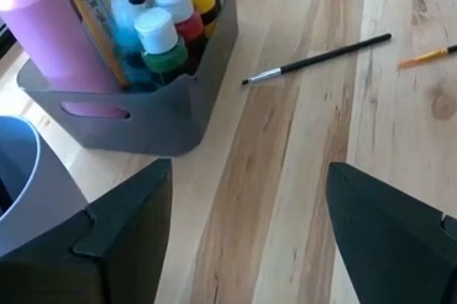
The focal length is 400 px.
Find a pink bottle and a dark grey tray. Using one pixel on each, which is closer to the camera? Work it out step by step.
Pink bottle: at (32, 5), depth: about 26.0 cm
Dark grey tray: at (162, 130), depth: about 30.0 cm
Depths: 26.0 < 30.0
Closer: pink bottle
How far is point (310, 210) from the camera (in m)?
0.269
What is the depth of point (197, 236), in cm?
27.5
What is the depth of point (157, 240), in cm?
8.8
